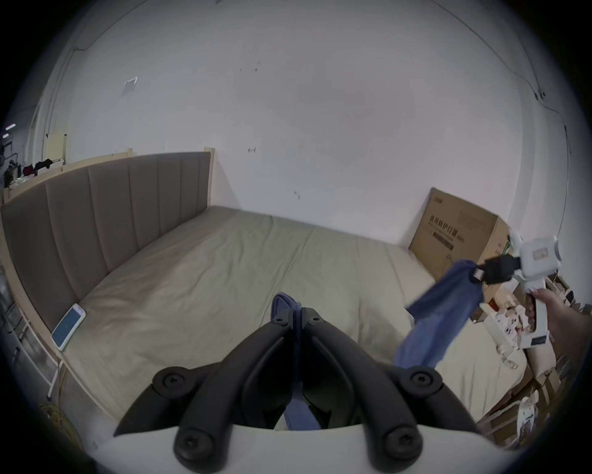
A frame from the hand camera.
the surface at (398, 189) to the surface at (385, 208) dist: 157 mm
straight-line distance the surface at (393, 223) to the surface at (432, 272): 439 mm
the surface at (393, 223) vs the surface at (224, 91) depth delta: 331 mm
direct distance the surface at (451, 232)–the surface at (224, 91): 1656 mm
